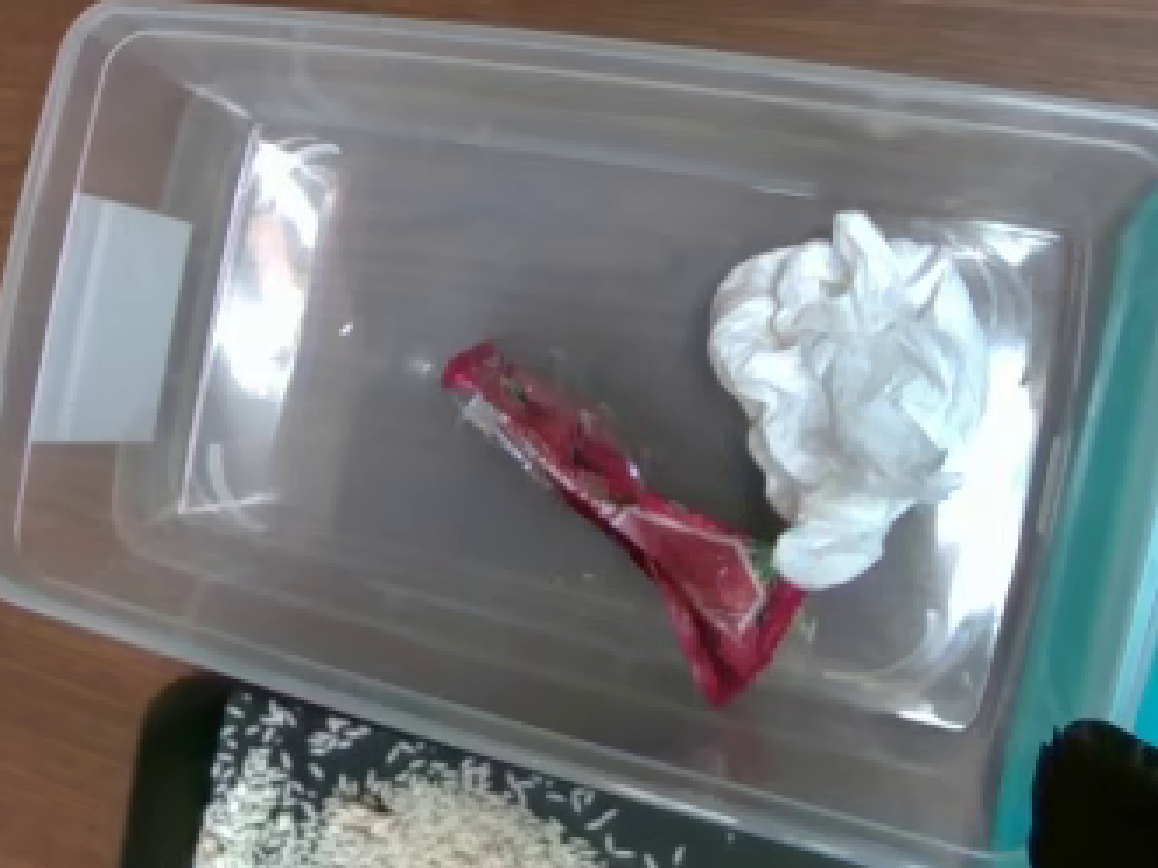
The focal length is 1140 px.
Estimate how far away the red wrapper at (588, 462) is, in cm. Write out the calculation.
True size ≈ 13.4 cm
Endpoints: (480, 345), (769, 660)
Size in pixels = √((769 − 480)² + (660 − 345)²) = 427 px
Depth = focal length × true size / size in pixels = 1140 × 13.4 / 427 = 35.8 cm
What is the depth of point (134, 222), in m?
0.39
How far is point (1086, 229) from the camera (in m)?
0.33
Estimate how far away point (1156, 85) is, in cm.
35.1
